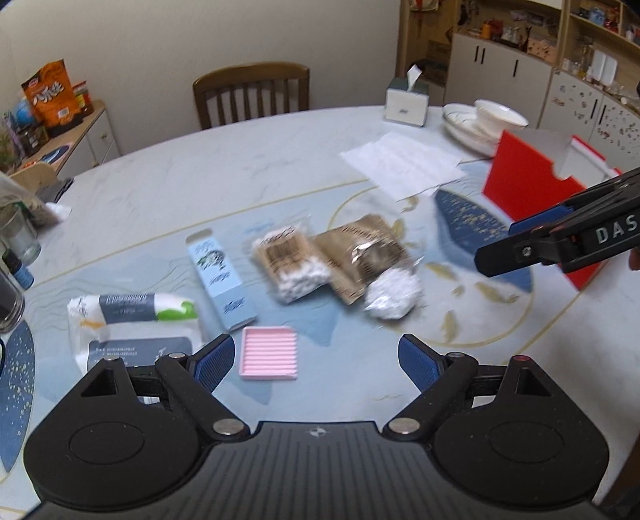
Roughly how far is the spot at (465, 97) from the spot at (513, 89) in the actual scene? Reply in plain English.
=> In the real scene, the spot at (465, 97) and the spot at (513, 89) are separated by 524 mm, point to point.
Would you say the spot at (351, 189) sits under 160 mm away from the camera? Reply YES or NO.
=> NO
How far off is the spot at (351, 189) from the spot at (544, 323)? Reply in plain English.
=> The direct distance between the spot at (544, 323) and the spot at (351, 189) works out to 285 mm.
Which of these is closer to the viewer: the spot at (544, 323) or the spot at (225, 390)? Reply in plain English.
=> When the spot at (544, 323) and the spot at (225, 390) are compared by distance to the camera, the closer is the spot at (225, 390).
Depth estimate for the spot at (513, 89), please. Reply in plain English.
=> The spot at (513, 89) is at a depth of 1551 mm.
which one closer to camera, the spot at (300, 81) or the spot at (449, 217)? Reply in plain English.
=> Between the spot at (300, 81) and the spot at (449, 217), the lens is nearest to the spot at (449, 217).
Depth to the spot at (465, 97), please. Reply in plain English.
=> The depth of the spot at (465, 97) is 2022 mm.
